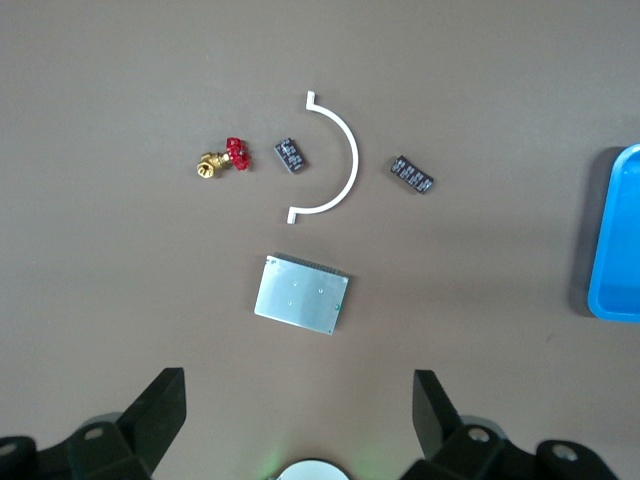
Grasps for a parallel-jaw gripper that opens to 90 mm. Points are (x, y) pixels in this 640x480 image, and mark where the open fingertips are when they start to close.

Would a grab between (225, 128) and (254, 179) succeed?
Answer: Yes

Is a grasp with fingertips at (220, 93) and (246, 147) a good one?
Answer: No

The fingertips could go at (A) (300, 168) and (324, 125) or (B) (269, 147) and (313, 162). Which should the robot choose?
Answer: B

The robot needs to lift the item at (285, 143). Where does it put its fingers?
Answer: [[278, 164], [304, 147]]

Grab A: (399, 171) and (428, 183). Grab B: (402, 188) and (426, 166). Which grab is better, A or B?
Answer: B

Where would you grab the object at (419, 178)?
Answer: [[400, 187], [419, 162]]

